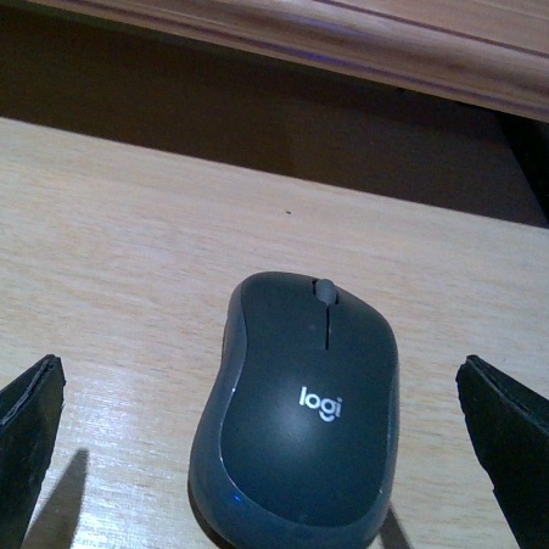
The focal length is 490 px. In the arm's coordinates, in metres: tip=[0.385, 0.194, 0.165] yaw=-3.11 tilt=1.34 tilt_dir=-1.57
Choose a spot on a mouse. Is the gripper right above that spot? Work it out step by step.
Mouse: at (303, 419)
Going straight down, the gripper lands at: (229, 444)
Offset right in the picture ≈ 0.018 m
Offset up in the picture ≈ 0.005 m
Picture right, in the arm's axes = (cos(yaw), sin(yaw)) = (cos(-3.11), sin(-3.11)) = (-1.000, -0.032)
Picture up, in the arm's axes = (-sin(yaw), cos(yaw)) = (0.032, -1.000)
Move = offset right * picture right + offset up * picture up = 0.018 * (-1.000, -0.032) + 0.005 * (0.032, -1.000) = (-0.018, -0.006) m
New position = tip + move = (0.385, 0.194) + (-0.018, -0.006) = (0.367, 0.188) m
Distance to move = sqrt((-0.018)^2 + (-0.006)^2) = 0.019 m
Lined up (within 0.02 m)? 0.019 < 0.02, so yes
